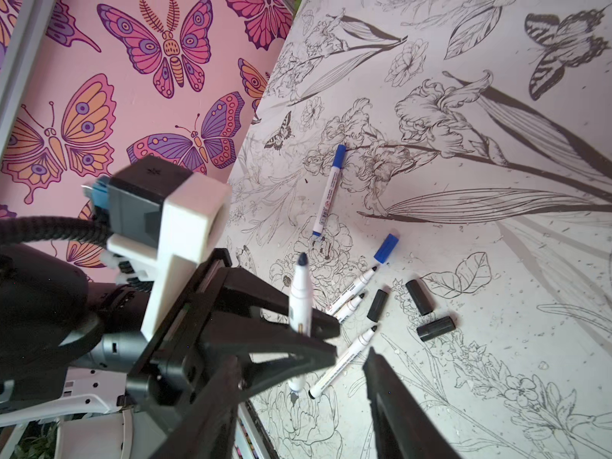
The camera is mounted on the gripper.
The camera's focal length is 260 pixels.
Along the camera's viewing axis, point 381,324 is thirty-one centimetres out.
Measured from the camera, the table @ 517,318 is twenty-three centimetres away.
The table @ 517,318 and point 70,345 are thirty-four centimetres apart.
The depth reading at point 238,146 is seventy-one centimetres.
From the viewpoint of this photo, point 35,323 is thirteen centimetres away.
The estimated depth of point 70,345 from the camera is fifteen centimetres.
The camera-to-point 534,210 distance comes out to twenty-four centimetres.
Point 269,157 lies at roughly fifty-four centimetres from the camera.
